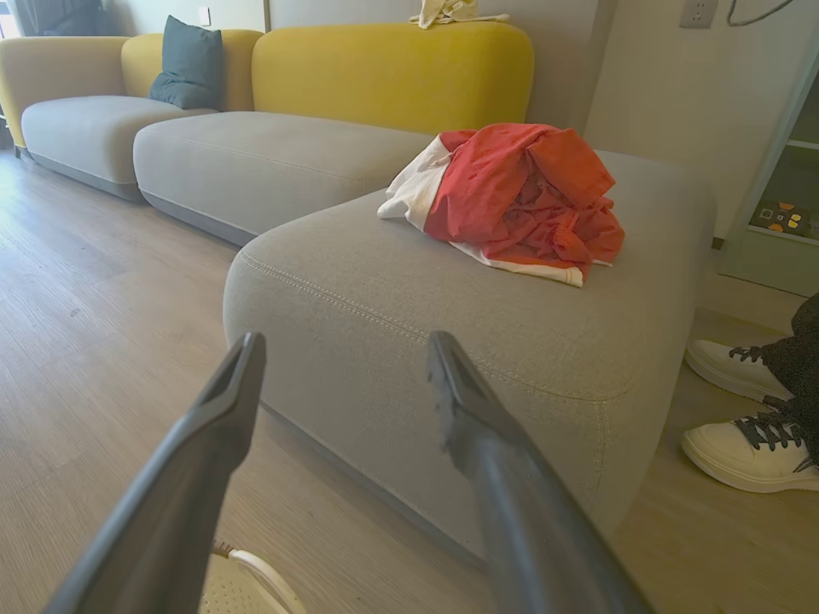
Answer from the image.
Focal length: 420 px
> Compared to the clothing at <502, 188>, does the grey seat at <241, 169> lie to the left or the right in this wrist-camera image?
left
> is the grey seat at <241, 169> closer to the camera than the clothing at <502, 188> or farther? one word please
farther
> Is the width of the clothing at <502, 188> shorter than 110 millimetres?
nope
